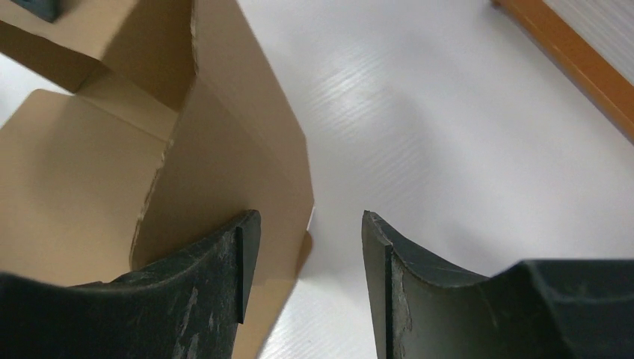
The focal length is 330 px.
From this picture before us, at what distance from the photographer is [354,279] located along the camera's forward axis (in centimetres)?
23.6

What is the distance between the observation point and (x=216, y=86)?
0.102 m

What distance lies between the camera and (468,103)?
0.855ft

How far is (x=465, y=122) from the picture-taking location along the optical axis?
10.10 inches

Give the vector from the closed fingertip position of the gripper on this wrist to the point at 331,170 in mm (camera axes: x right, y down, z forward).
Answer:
(13, -24, 115)

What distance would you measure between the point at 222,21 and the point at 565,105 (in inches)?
10.25

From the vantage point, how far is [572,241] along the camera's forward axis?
218 millimetres

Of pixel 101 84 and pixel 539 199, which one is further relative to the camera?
pixel 101 84

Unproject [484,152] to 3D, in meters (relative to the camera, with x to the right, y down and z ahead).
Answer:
(0.123, -0.019, 0.247)

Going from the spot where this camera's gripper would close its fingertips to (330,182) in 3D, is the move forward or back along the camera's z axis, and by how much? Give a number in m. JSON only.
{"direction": "forward", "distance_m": 0.112}

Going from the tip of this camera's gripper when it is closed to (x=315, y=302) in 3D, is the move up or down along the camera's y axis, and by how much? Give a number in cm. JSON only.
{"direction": "down", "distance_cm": 7.2}

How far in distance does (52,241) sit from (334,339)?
0.268 meters

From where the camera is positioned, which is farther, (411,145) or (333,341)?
(411,145)

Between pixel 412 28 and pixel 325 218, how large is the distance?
0.187 meters

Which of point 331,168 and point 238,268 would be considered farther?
point 331,168

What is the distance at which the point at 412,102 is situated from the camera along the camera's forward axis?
0.270m

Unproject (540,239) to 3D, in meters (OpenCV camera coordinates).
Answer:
(0.151, 0.043, 0.222)

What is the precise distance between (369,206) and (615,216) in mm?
166

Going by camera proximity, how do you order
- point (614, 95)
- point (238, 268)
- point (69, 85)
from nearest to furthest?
point (238, 268), point (614, 95), point (69, 85)

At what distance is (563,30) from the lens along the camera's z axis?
9.53 inches

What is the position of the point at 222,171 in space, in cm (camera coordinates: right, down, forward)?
(-3.5, -0.2, 11.3)

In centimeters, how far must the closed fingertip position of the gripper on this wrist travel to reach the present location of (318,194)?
11.1

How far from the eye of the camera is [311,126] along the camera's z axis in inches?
11.00

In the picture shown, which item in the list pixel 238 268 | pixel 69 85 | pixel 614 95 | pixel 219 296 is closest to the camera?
pixel 219 296

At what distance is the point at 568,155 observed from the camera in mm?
235

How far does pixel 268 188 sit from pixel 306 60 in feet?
0.611

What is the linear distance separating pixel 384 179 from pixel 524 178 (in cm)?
10.1
